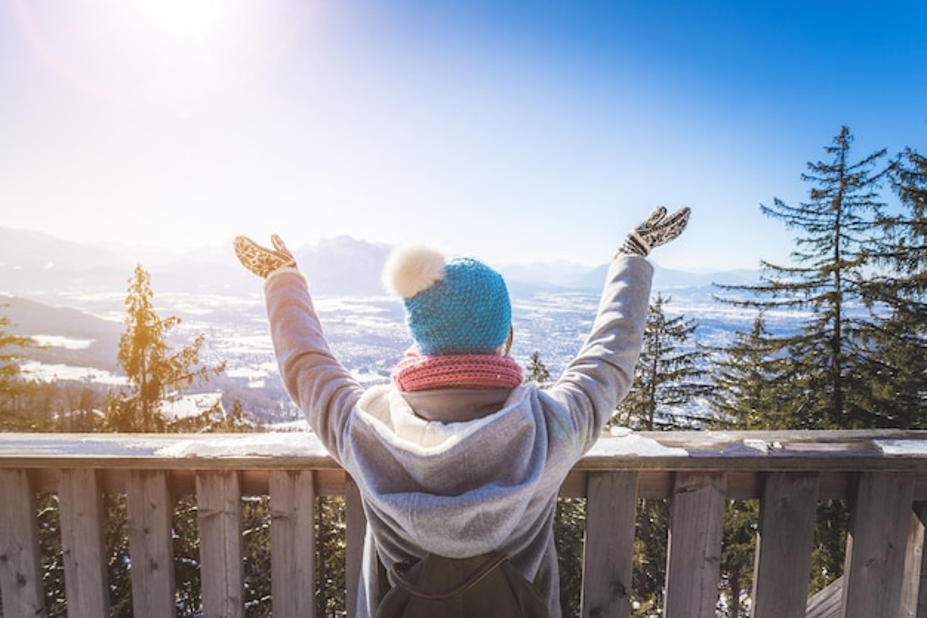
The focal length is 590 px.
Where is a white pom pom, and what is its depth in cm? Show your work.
Pixel: (413, 270)
Endpoints: (384, 282), (443, 257)
Span in pixels = sqrt((443 - 384)**2 + (282 - 257)**2) = 64 px
Actual span ~ 11.5 cm
Depth = focal length * actual span / span in pixels = 590 * 11.5 / 64 = 106.0 cm
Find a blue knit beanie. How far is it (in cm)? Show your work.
Pixel: (449, 301)
Endpoints: (388, 260), (504, 340)
Span in pixels = sqrt((504 - 388)**2 + (340 - 260)**2) = 141 px
Actual span ~ 25.2 cm
Depth = focal length * actual span / span in pixels = 590 * 25.2 / 141 = 105.4 cm
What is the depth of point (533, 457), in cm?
101.5
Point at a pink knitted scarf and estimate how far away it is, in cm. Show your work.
Pixel: (456, 372)
Endpoints: (393, 372), (520, 371)
Span in pixels = sqrt((520 - 393)**2 + (372 - 371)**2) = 127 px
Actual span ~ 22.8 cm
Depth = focal length * actual span / span in pixels = 590 * 22.8 / 127 = 105.9 cm
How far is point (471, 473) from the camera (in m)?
0.985
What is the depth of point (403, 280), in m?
1.045
